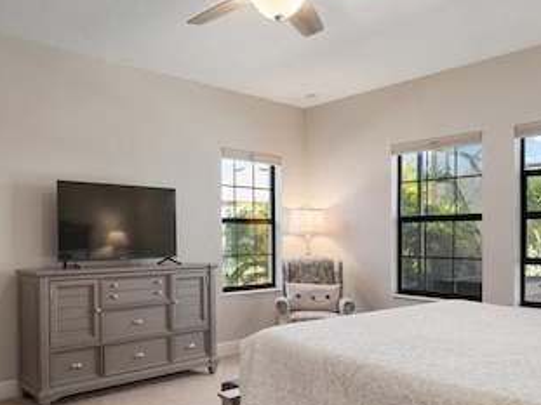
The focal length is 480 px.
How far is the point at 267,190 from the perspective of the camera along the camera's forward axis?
5.54 meters

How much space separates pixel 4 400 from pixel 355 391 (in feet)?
9.38

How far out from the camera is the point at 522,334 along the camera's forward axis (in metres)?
2.39

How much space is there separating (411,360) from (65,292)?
2455 mm

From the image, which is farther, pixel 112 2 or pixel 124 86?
pixel 124 86

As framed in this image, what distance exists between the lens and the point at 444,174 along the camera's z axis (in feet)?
15.9

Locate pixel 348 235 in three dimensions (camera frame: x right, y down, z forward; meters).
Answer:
(0.82, 0.38, 5.36)

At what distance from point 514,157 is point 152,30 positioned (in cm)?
307

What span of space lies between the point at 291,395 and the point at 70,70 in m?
3.18

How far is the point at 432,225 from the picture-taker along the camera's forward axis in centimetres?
489

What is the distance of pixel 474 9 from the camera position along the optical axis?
11.4 feet

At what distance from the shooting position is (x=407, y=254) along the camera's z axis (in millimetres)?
5044

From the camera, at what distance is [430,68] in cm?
462

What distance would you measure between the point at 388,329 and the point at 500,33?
2620 millimetres

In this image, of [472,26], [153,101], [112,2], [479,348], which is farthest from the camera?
[153,101]

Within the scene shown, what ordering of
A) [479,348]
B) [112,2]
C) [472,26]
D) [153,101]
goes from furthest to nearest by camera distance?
[153,101]
[472,26]
[112,2]
[479,348]

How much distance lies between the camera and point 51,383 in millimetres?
3150

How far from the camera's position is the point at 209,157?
4821mm

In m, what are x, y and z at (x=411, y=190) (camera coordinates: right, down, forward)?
(1.38, -0.10, 5.07)

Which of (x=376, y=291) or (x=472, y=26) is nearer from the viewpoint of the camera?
(x=472, y=26)

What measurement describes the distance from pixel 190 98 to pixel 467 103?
2490 millimetres

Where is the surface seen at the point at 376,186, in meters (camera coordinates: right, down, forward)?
(1.05, -0.14, 5.14)

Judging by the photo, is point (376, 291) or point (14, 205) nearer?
point (14, 205)
